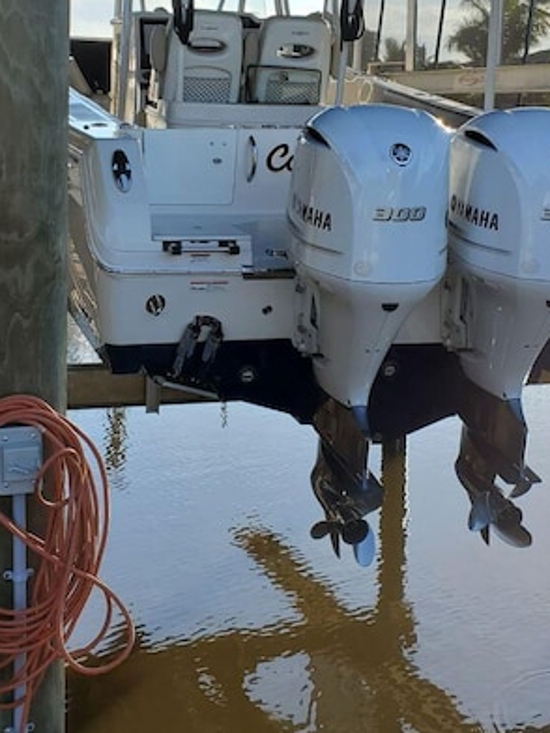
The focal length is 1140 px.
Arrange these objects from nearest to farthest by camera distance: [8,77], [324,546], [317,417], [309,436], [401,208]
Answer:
[8,77] < [401,208] < [317,417] < [324,546] < [309,436]

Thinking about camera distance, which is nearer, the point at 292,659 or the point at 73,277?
the point at 73,277

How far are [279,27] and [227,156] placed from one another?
1.43 m

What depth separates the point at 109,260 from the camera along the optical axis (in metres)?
3.68

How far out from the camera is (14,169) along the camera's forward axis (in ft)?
6.89

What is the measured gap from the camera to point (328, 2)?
5996mm

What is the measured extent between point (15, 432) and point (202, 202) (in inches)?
83.0

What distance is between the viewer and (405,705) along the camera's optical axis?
509 centimetres

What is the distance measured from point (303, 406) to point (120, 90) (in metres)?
2.73

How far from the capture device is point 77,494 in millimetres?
2236

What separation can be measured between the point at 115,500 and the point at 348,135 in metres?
4.64

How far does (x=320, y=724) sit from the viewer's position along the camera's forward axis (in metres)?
4.95

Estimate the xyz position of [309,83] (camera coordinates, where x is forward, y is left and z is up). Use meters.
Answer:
(5.39, -0.17, 1.37)

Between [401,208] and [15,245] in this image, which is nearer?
[15,245]

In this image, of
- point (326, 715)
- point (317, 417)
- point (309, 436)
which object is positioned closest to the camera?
point (317, 417)

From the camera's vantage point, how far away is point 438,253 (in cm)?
340

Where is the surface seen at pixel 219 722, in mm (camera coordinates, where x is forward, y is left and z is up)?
(4938, 227, -1476)

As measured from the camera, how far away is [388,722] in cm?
496

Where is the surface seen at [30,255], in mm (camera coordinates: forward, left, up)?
(2146, 459, 211)

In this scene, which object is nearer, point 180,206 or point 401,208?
point 401,208

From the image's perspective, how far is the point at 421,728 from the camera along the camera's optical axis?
4921mm

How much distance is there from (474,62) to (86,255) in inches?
359

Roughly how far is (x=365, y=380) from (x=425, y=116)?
2.77 feet
